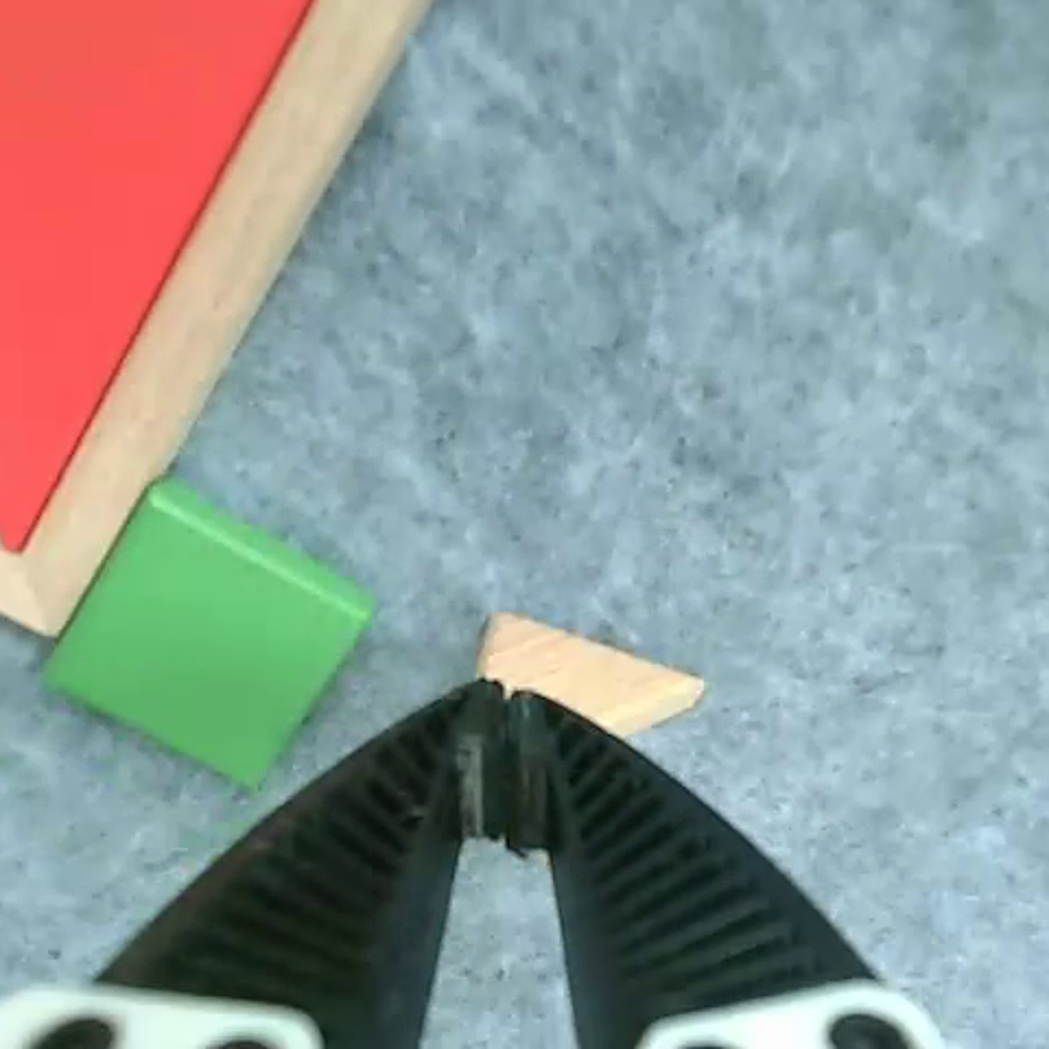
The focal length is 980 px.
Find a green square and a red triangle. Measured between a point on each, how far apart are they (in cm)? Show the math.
Green square: pixel (208, 634), depth ≈ 14.0 cm
Red triangle: pixel (46, 197), depth ≈ 12.0 cm
Gap across the image ≈ 5.7 cm
Depth gap = 14.0 − 12.0 = 2.0 cm
Total distance = √(gap across the image² + depth gap²) = √(5.7² + 2.0²) = 6.0 cm
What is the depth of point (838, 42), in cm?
12.5
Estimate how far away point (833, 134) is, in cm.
12.8
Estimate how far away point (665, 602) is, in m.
0.15
